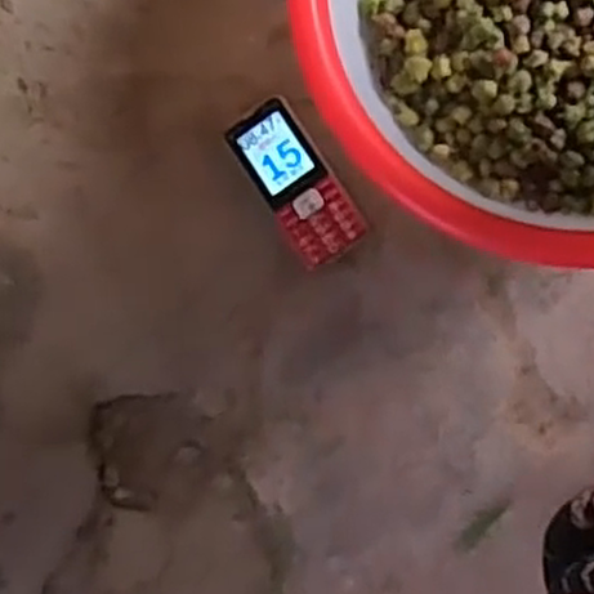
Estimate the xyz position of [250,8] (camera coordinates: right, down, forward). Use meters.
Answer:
(-0.035, -0.217, 0.744)

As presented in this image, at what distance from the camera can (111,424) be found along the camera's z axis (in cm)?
75.7

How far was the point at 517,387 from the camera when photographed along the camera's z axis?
2.308 ft

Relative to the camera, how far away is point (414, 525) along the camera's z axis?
2.348 feet

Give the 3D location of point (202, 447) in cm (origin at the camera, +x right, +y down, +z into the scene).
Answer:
(-7.0, 11.2, 76.0)

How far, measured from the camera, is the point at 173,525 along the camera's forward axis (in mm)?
761

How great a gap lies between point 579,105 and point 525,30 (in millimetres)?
60

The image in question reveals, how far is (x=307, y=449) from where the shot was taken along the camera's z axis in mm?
731

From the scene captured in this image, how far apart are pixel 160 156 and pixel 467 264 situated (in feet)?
0.79

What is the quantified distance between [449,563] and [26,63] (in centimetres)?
48.8

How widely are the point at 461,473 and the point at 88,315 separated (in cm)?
29.9

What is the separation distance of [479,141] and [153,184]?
24.7cm

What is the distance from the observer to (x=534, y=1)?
63.8 cm

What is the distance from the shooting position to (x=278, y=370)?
2.407ft

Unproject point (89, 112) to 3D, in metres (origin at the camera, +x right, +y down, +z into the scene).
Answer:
(-0.157, -0.140, 0.757)

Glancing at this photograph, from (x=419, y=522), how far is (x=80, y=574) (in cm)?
25.7

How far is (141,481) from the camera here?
2.499 feet

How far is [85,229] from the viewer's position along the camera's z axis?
2.499 ft
